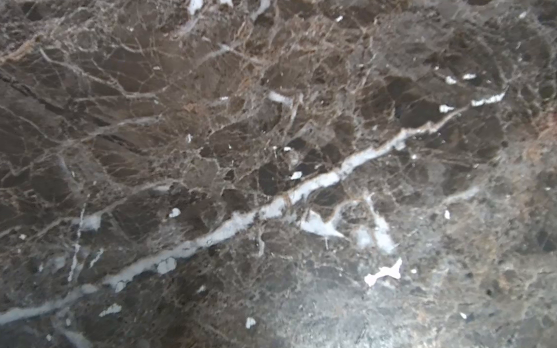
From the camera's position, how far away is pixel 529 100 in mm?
168

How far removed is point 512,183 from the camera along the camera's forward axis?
161mm

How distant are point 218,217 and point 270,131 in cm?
4.2

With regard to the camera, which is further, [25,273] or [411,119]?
[411,119]

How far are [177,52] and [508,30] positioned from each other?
15.8cm

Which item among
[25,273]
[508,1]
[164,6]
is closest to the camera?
[25,273]

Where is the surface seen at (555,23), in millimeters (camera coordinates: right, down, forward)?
(134, -68, 175)

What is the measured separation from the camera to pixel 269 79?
14.9 centimetres

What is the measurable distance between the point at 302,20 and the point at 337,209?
8.2 cm

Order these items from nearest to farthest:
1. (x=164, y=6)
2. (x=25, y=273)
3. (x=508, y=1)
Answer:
(x=25, y=273), (x=164, y=6), (x=508, y=1)

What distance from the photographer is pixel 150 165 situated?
13.5cm

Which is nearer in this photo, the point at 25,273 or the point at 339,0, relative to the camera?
the point at 25,273

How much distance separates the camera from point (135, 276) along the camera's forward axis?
5.08 inches

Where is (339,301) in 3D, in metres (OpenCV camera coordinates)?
(0.026, 0.052, 0.142)

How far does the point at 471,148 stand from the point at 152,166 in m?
0.145

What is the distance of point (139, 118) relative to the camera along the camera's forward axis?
0.449 ft

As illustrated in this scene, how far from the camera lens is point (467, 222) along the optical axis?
156 millimetres

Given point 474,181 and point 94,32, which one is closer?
point 94,32

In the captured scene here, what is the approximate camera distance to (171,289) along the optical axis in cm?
13.1

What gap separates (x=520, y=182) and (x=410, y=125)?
0.057 metres

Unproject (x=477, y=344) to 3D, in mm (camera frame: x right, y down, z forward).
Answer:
(87, 71, 150)

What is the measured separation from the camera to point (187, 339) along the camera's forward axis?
130mm

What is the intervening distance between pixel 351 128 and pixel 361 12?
52 millimetres
